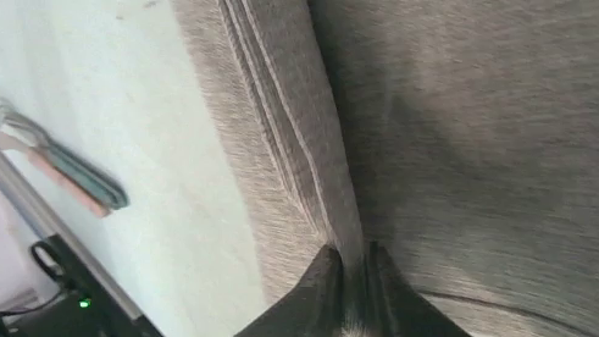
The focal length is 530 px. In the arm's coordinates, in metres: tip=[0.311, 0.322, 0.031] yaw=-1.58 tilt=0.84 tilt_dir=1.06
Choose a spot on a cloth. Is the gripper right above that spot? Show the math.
Cloth: pixel (572, 48)
Where the gripper would land: (375, 242)
Gap right in the image ≈ 0.045 m
Gap up in the image ≈ 0.065 m
Image right, in the arm's axes = (cos(yaw), sin(yaw)) = (cos(-1.58), sin(-1.58)) = (-0.009, -1.000)
Image up, in the arm's axes = (-sin(yaw), cos(yaw)) = (1.000, -0.009)
Move = gap right * image right + gap up * image up = 0.045 * (-0.009, -1.000) + 0.065 * (1.000, -0.009) = (0.065, -0.046) m
Target = tip + move = (0.311, 0.322) + (0.065, -0.046) = (0.376, 0.276) m
Length of the move = sqrt(0.065^2 + (-0.046)^2) = 0.080 m
Lined up (within 0.02 m)? 0.080 >= 0.02, so no
